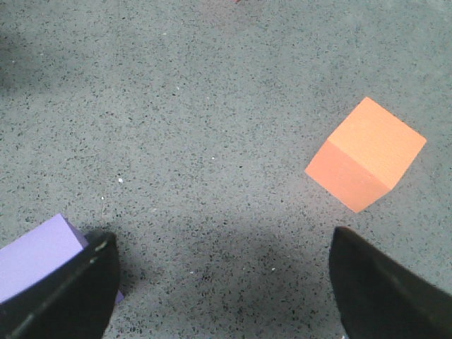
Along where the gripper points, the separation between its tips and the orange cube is 15.6 cm.
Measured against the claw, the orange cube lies right.
